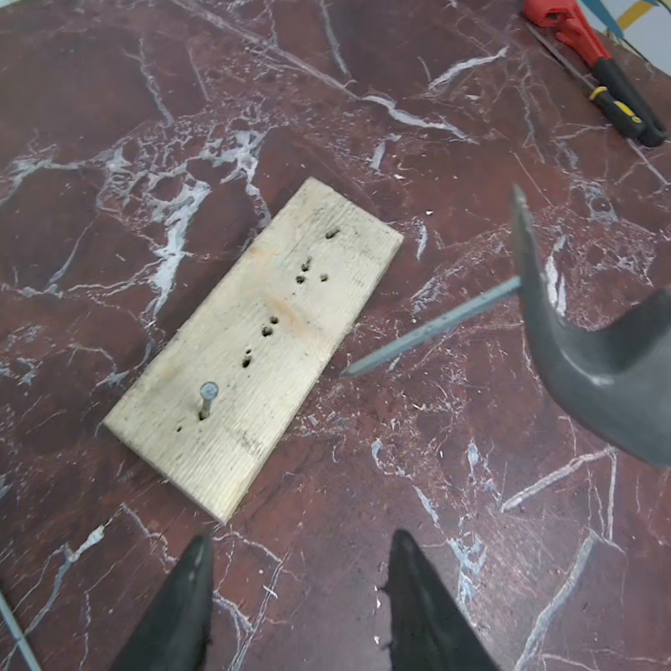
how far to the hammer from the fingertips
[mm] 93
Checking alignment with the board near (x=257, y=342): does the arm go left or right? left
How far should I advance the hand so its fingertips are level with the board, in mm? 162
